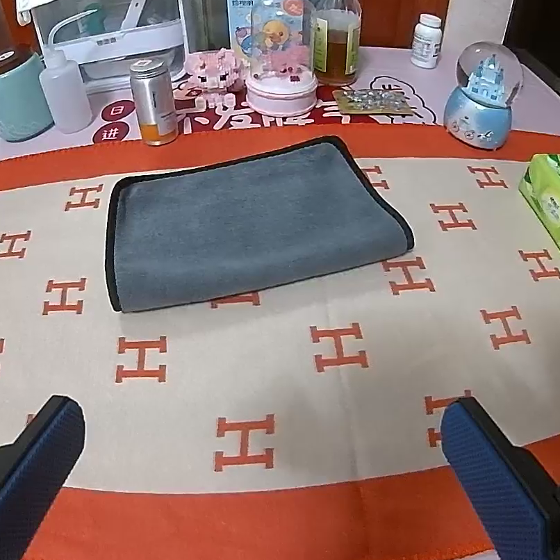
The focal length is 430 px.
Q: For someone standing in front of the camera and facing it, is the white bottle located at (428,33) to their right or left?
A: left
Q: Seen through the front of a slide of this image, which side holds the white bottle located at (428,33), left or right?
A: right
